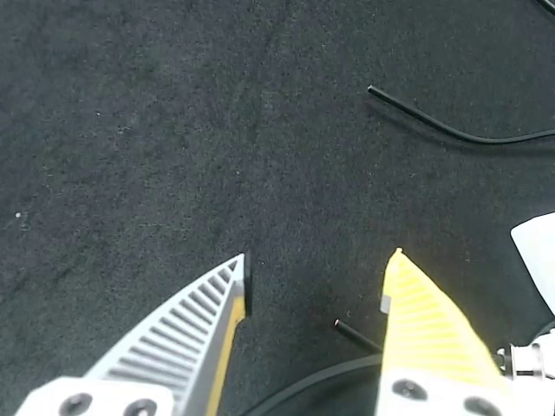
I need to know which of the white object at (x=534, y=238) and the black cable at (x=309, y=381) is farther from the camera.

white object

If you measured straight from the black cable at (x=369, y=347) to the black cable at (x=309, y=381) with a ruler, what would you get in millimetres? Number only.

33

